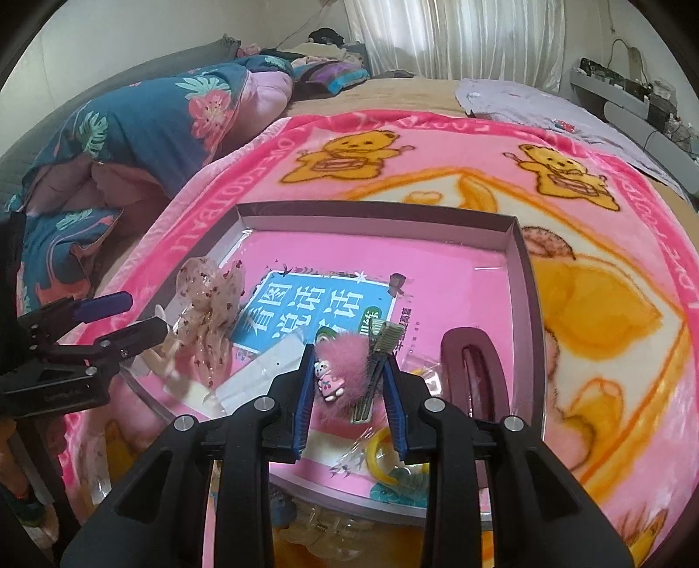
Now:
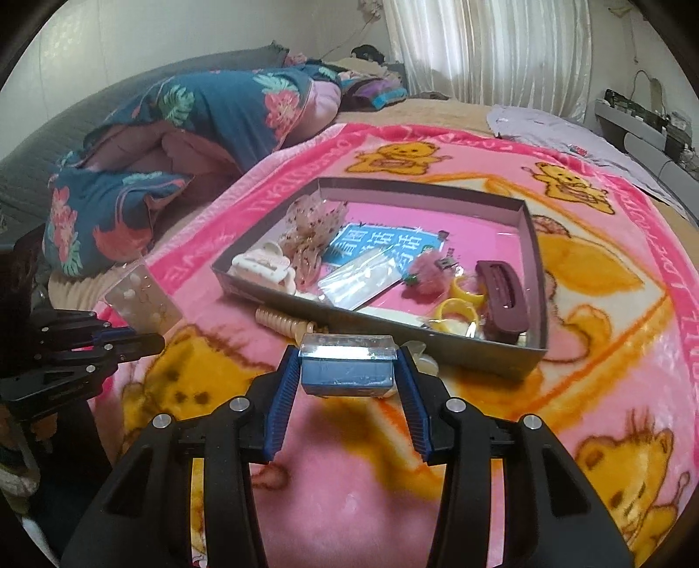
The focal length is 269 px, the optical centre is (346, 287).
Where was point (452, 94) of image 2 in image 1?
[417, 70]
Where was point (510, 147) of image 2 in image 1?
[487, 127]
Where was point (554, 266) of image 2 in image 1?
[556, 318]
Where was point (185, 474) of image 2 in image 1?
on the gripper
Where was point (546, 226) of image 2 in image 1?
[543, 244]
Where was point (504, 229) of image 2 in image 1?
[485, 259]
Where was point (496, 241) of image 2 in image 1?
[473, 285]
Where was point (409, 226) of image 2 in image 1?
[348, 272]
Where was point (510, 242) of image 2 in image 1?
[493, 284]
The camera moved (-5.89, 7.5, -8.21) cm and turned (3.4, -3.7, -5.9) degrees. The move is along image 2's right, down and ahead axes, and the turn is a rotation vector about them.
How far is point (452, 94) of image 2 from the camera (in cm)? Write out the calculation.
Match in image 1: (417, 70)
Lens distortion: too large to triangulate
Depth by eye ≈ 194.8 cm
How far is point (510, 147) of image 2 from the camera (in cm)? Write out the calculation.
Match in image 1: (487, 127)
Lens distortion: too large to triangulate
Depth by eye ≈ 49.7 cm
